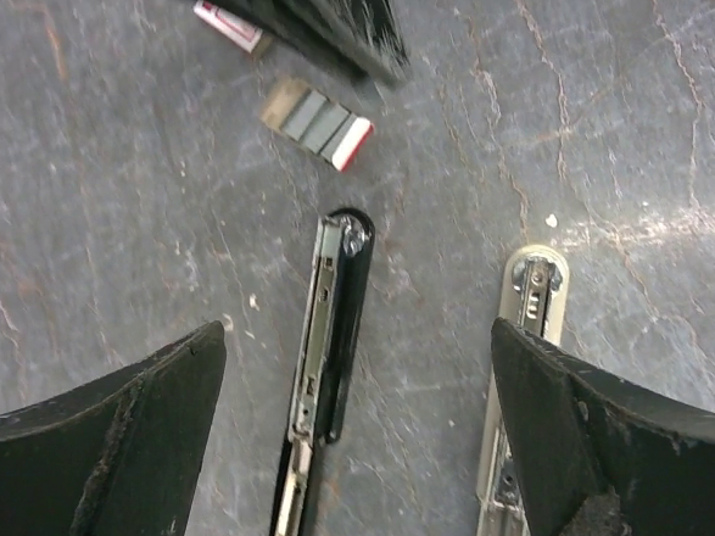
<question>How far into the scene is point <632, 319>, counting from the camera? In centimeters, please.</question>
<answer>26.6</answer>
<question>When you look at this photo, can you tell me which of the two, point <123, 182> or point <383, 313>, is positioned farther away from the camera that took it?</question>
<answer>point <123, 182></answer>
<question>is point <320, 414> further away than 53 cm from cam</question>
<answer>Nope</answer>
<question>Identify whichever of point <484, 369> and point <188, 87> lies farther from the camera.</question>
<answer>point <188, 87></answer>
<question>Quick one: depth of point <521, 57>? In centimeters, please.</question>
<answer>30.5</answer>
<question>For the log: distance between point <484, 369> and point <521, 57>? In centimeters, please.</question>
<answer>19.9</answer>
